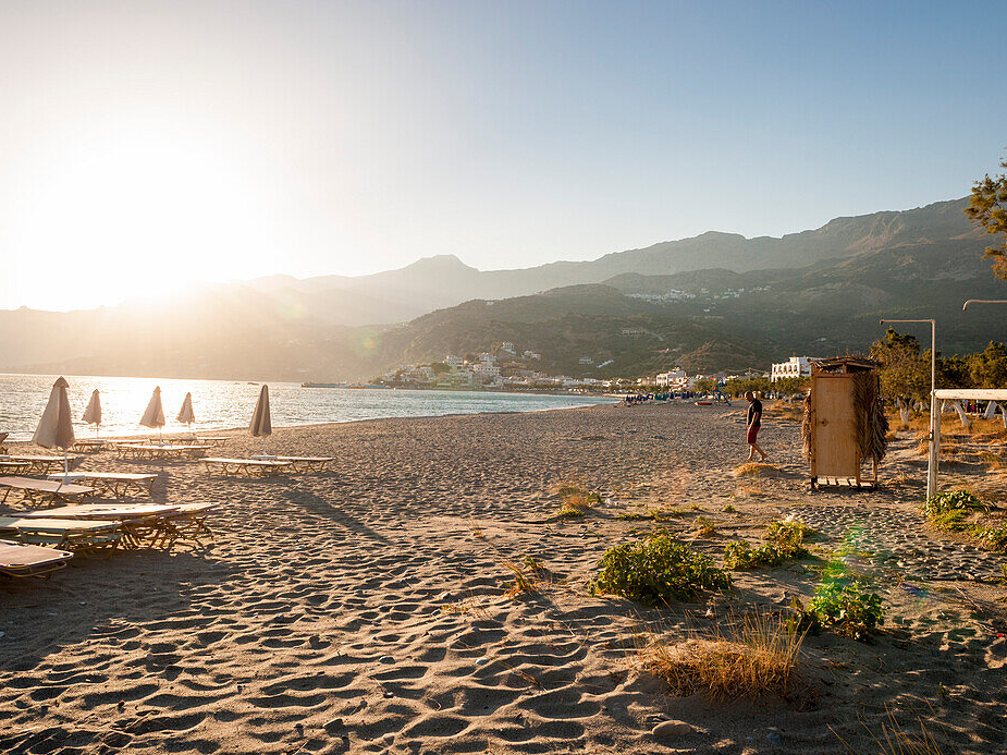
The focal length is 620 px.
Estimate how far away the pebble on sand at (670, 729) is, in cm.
312.5
